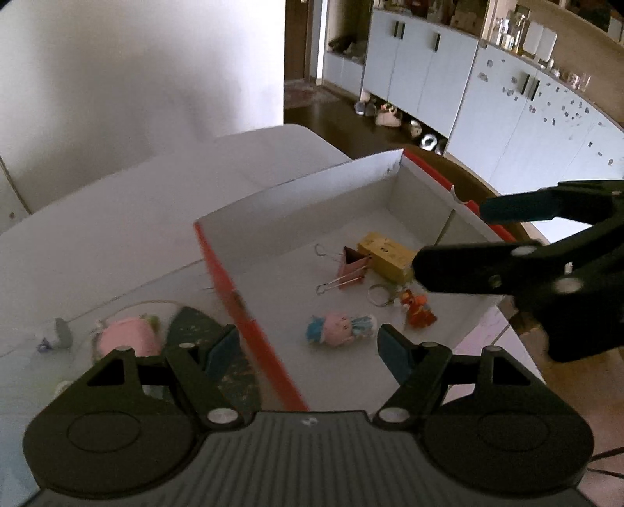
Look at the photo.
- Locate the pink binder clip and estimate the distance from the camera (cm).
- x=351, y=267, 31.1 cm
- Locate a pale desk and estimate the distance from the camera (cm).
- x=117, y=218, 39.5 cm
- Of the point at x=258, y=81 and the point at x=266, y=239, which is a longer way from the camera?
- The point at x=258, y=81.
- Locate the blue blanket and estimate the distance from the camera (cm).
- Can't see any blue blanket.
- how far away is the small red charm from the camera in this shot
- 30.5 cm.
- Can you tell how far the point at x=374, y=182 is from the camera?
- 36.7 cm.
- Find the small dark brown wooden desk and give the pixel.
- No small dark brown wooden desk visible.
